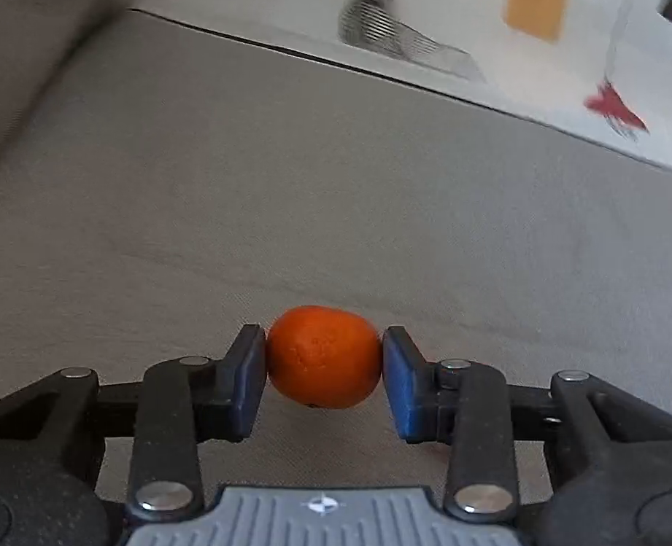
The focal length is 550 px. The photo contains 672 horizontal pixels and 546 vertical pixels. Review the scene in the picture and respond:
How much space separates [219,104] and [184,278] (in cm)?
12.5

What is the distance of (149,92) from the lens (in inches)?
10.87

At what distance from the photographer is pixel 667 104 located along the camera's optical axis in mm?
482

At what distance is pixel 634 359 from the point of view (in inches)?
10.52

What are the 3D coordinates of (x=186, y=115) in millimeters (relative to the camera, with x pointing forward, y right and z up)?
(275, -80, 83)

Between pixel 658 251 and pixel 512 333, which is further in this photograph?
pixel 658 251

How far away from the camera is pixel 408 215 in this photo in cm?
28.4

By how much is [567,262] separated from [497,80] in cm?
19.5

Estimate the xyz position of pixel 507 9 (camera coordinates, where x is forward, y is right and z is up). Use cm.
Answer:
(43.5, 15.8, 23.5)

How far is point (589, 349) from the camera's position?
263mm

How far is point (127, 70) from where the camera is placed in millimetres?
281

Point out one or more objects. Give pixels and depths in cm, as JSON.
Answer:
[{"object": "orange tangerine", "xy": [324, 366], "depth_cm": 14.3}, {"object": "grey sofa seat", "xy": [415, 196], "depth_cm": 29.6}]

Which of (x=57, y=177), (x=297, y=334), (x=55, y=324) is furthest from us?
(x=57, y=177)

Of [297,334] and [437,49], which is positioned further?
[437,49]

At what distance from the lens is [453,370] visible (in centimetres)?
10.7

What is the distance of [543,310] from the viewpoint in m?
0.271

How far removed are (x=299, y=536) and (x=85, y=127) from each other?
9.33 inches

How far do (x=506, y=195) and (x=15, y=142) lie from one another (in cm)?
27.4
